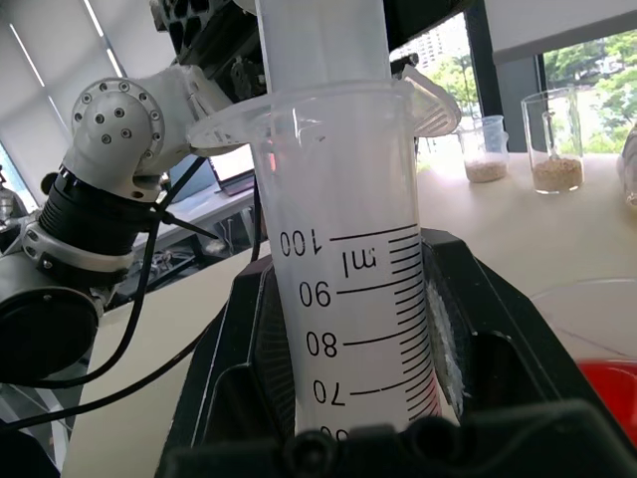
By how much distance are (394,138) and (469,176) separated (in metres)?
0.632

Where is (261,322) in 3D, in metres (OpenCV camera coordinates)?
(-0.009, 0.014, 0.068)

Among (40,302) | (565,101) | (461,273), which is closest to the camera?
(461,273)

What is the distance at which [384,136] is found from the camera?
74 millimetres

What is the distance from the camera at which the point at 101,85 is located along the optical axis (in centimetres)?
21.3

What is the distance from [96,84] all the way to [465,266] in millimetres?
225

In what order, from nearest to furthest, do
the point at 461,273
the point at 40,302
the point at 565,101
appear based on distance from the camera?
the point at 461,273, the point at 40,302, the point at 565,101

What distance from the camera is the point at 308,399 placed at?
82 millimetres

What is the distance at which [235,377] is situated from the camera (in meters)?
0.060

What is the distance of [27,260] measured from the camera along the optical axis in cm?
23.6

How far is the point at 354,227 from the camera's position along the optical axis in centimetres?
7.3

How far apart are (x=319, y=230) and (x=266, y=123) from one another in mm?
23

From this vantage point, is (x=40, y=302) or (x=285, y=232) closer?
(x=285, y=232)

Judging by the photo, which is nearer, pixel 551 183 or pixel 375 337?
pixel 375 337

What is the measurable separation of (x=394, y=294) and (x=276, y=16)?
0.060 metres

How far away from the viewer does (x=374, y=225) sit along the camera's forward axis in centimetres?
7.3

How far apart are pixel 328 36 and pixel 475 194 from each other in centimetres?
58.0

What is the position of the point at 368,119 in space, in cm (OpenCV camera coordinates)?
(1.0, -2.2, 7.3)

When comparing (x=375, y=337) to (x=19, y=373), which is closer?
(x=375, y=337)

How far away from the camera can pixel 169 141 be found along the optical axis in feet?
0.744

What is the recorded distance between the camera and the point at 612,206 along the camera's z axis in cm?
44.5

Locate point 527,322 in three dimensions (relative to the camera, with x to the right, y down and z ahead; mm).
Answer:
(34, 13, 62)

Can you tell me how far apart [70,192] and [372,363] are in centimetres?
22.3
